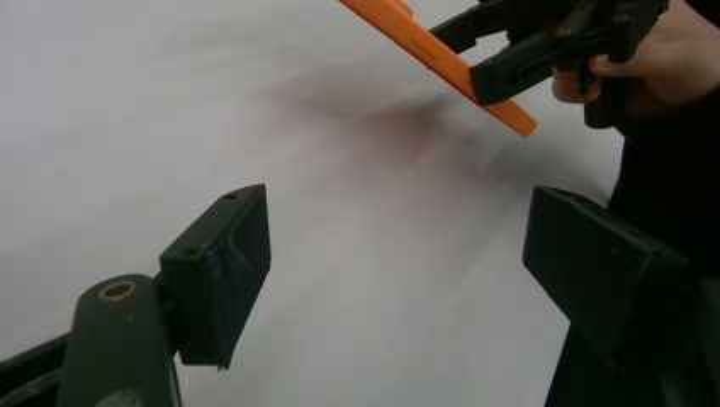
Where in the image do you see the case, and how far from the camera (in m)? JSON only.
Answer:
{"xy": [440, 65], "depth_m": 0.193}

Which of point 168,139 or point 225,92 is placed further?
point 225,92

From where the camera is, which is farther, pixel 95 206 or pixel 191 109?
pixel 191 109

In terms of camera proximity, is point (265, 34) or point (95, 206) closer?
point (95, 206)

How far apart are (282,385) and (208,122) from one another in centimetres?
14.3

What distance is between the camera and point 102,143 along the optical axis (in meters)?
0.176

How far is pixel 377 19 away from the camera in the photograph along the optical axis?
0.177 meters

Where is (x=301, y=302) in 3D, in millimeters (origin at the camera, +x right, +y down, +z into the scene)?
(-28, 48, 179)

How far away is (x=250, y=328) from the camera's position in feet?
0.536

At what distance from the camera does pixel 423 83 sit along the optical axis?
1.048 feet

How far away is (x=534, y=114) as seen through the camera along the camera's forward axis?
0.374 metres

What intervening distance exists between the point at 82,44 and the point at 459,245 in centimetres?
24.8

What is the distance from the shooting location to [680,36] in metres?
0.214

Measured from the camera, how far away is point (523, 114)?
227mm

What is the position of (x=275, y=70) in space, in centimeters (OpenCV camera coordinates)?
(-5.7, -9.1, 25.1)

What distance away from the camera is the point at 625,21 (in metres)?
0.174

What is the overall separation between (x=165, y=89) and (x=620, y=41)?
23.9cm
